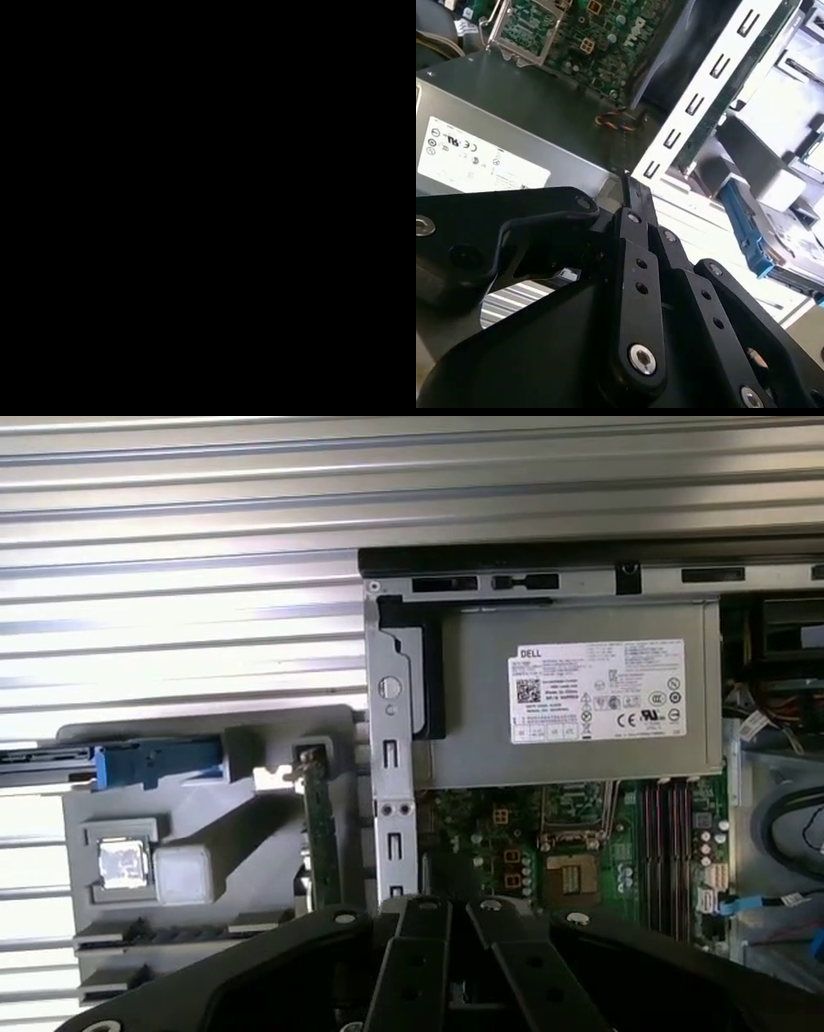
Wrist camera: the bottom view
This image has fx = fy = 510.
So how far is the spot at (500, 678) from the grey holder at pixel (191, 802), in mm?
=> 259 mm.
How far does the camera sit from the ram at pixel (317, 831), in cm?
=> 31.2 cm.
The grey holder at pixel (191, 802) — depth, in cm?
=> 37.0 cm.
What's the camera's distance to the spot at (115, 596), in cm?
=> 37.3 cm.
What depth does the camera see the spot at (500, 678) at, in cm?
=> 22.3 cm.
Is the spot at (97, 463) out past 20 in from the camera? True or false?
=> False.
